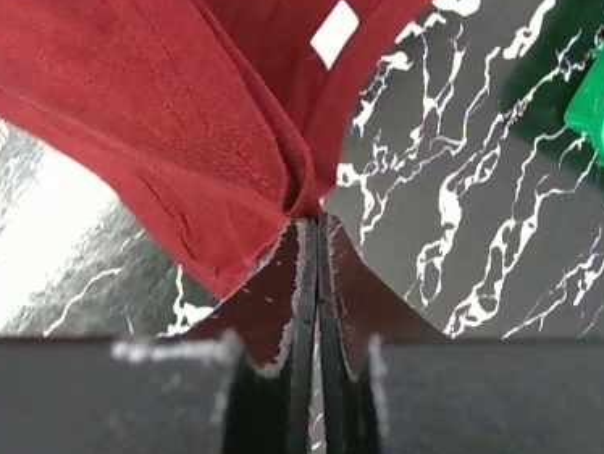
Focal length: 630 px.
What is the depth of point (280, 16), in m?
0.362
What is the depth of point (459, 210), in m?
0.421
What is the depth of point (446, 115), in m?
0.407
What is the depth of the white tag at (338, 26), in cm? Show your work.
True size ≈ 3.2 cm
Opposite edges: (319, 55), (350, 9)
Size in pixels = √((350 - 319)² + (55 - 9)²) = 55 px
Depth = focal length · true size / size in pixels = 630 · 3.2 / 55 = 36.7 cm
